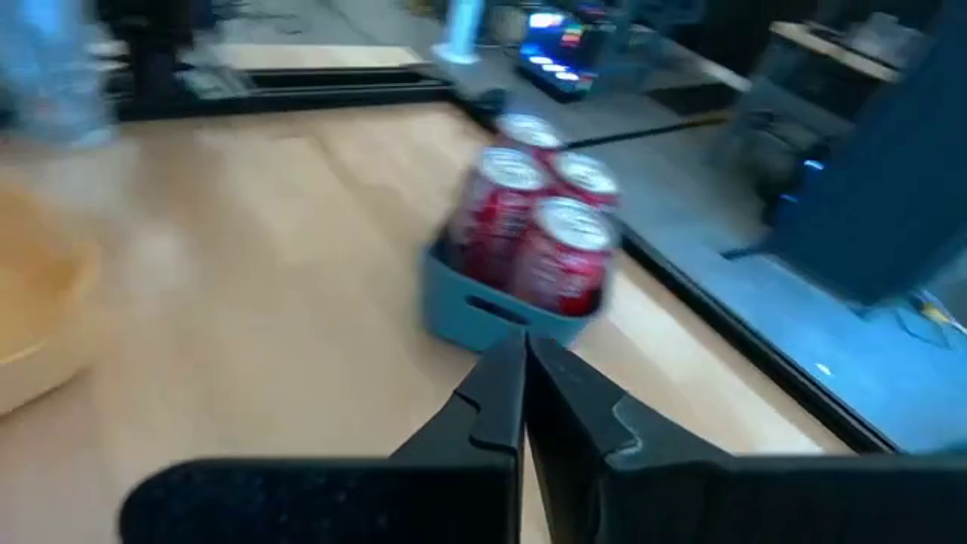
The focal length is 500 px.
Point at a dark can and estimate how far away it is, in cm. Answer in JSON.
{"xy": [565, 254], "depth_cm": 32.0}
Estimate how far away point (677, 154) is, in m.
3.029
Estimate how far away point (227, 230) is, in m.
0.423
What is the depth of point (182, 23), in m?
0.475
